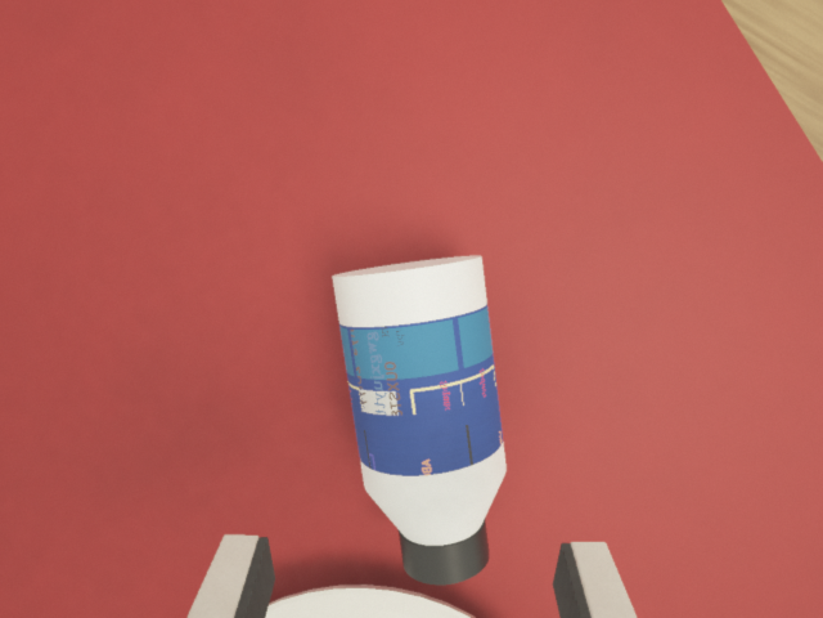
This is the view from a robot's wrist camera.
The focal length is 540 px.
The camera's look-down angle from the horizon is 82 deg.
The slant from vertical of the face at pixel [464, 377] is 55 deg.
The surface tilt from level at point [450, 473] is 15 deg.
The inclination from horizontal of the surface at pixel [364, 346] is 37 deg.
